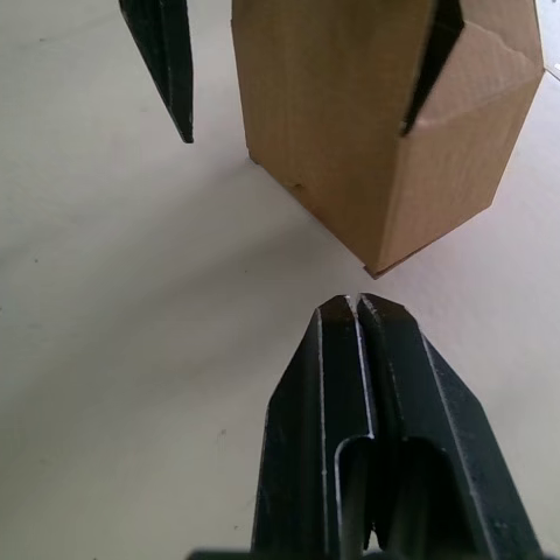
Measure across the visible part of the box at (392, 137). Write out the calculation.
Actual size ≈ 11.5 cm
Opposite edges: (246, 137), (516, 137)
Size in the image = 516 - 246 = 270 px
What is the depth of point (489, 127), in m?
0.16
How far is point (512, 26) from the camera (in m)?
0.14
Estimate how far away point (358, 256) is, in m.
0.19
